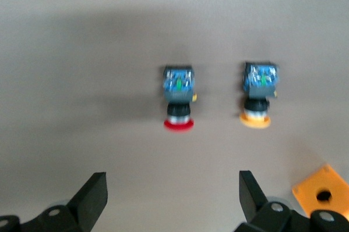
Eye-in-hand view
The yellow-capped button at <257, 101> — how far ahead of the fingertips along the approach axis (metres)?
0.11 m
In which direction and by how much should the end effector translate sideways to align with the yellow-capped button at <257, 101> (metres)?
0.10 m to the right
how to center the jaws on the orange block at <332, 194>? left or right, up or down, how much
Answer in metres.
0.22 m to the right; 0.10 m down
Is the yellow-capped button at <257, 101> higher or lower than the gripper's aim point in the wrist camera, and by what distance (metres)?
0.04 m up
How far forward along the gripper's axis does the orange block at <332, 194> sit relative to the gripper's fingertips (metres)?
0.14 m
